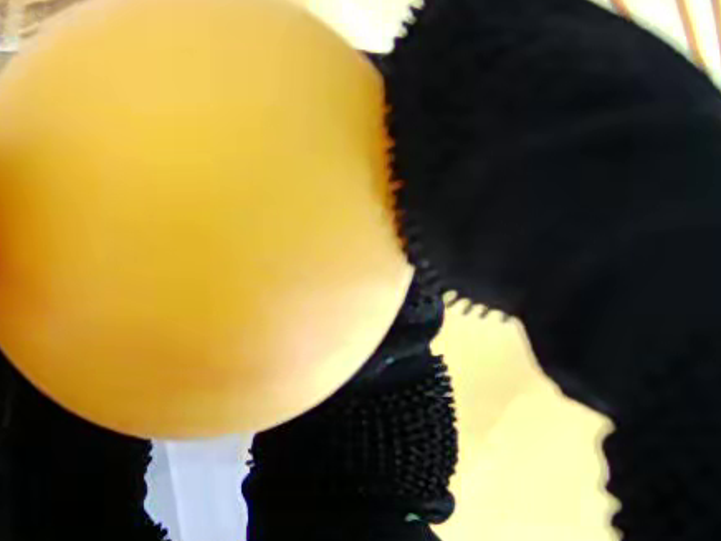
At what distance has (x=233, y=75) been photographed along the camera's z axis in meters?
0.090

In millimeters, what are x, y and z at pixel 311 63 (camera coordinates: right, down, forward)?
(-5, -21, 94)

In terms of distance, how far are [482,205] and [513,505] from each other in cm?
53.0

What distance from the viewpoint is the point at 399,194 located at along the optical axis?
3.68 inches

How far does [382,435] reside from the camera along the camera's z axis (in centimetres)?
12.1

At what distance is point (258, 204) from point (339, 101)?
1.4 centimetres

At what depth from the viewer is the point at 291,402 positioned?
0.098 meters

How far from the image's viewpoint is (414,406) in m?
0.123

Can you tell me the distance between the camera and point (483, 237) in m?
0.081

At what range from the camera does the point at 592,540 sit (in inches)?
24.25

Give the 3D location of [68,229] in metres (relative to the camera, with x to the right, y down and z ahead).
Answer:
(-0.028, -0.004, 0.084)

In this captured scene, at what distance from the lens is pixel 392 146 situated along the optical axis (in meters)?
0.094

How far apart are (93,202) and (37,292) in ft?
0.035

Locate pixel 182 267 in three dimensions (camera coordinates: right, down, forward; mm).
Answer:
(-17, 0, 86)

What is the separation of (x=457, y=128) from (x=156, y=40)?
31mm

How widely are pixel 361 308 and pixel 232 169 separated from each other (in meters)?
0.020

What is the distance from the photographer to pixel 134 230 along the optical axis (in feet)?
0.278
